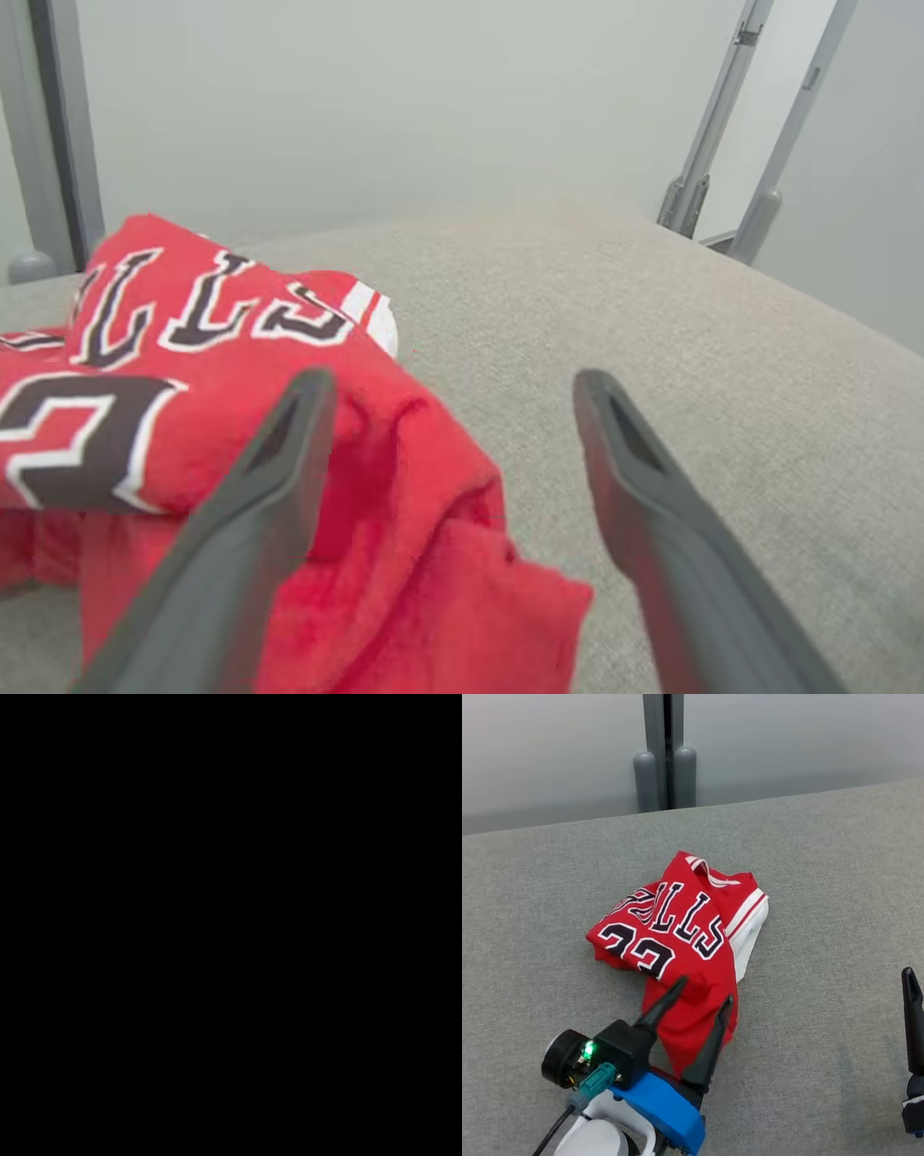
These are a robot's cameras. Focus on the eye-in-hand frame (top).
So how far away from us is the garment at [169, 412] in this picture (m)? 0.134
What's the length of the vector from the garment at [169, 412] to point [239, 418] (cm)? 1.5
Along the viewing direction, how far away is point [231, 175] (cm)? 65.0
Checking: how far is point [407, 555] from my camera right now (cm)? 12.3
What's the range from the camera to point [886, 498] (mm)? 296
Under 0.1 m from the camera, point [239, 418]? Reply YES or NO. NO.
